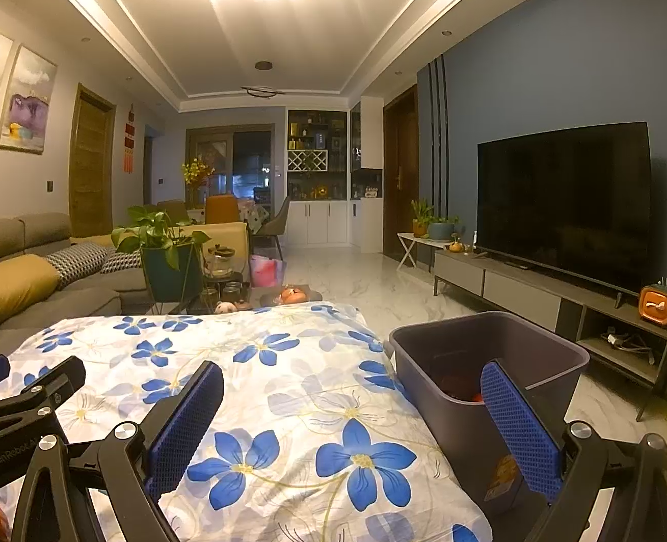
Along the camera's viewing axis, the spot at x=421, y=231 is 2.9 m out.
Between the spot at x=358, y=137 and the gray bin located at x=445, y=422, the distance is 4.7 m.
The camera sees the spot at x=441, y=149 at a depth of 2.9 m.
A string stretched from the spot at x=441, y=149 to the spot at x=561, y=167 would measure 1.7 m.
For the gray bin located at x=445, y=422 versus the spot at x=428, y=233, closer to the camera is the gray bin located at x=445, y=422.
The straight-line distance between the spot at x=492, y=439 and the spot at x=428, y=233 is 2.6 m.
